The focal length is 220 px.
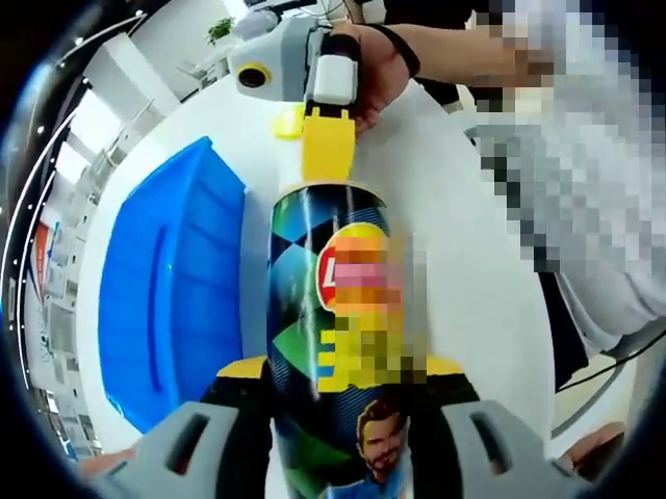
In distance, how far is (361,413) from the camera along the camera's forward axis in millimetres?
65

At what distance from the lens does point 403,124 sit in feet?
0.616

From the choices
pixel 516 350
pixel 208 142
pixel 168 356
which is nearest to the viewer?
pixel 168 356

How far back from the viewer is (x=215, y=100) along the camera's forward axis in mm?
350

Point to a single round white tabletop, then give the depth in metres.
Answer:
(468,260), 0.133 metres

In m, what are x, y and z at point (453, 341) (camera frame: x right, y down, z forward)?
(0.072, 0.056, 0.118)

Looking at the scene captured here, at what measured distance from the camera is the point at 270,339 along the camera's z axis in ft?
0.278

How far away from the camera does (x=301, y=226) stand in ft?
0.301

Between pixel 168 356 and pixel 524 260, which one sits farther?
pixel 524 260

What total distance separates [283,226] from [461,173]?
5.96 inches

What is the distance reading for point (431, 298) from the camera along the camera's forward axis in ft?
0.431

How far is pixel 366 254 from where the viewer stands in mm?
88

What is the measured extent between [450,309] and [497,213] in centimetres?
8.6

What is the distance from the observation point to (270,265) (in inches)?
3.77

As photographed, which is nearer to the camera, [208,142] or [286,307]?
[286,307]

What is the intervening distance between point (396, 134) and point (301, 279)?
0.174 m

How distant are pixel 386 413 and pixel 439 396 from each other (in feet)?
0.071

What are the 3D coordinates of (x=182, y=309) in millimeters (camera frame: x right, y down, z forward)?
(-86, 31, 95)
